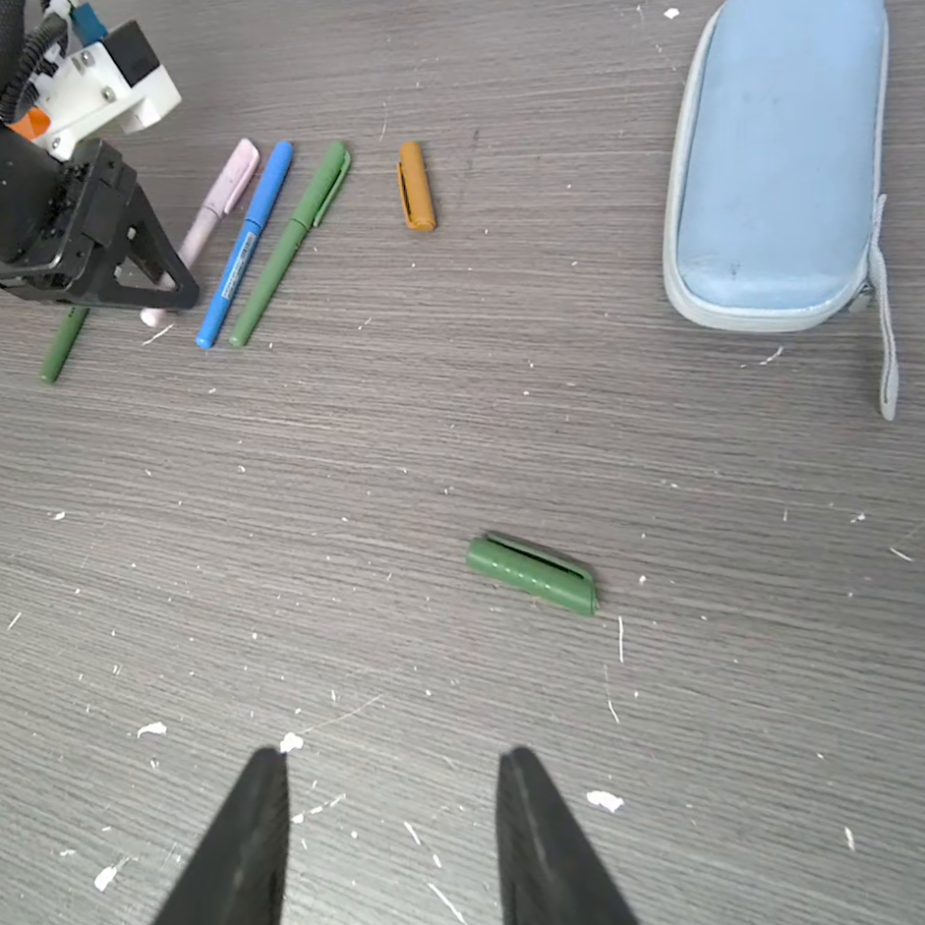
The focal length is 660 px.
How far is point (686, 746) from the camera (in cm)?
25.5
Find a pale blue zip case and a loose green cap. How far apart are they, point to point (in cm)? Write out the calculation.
Pale blue zip case: at (780, 152), depth ≈ 28.9 cm
Loose green cap: at (532, 570), depth ≈ 28.7 cm
Offset across the image ≈ 20.3 cm
Depth offset = 28.9 − 28.7 = 0.2 cm
Straight-line distance = √(offset across the image² + depth offset²) = √(20.3² + 0.2²) = 20.3 cm
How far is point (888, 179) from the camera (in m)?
0.310
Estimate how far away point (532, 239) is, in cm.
35.9
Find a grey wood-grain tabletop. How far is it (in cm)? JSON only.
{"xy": [822, 622], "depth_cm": 25.5}
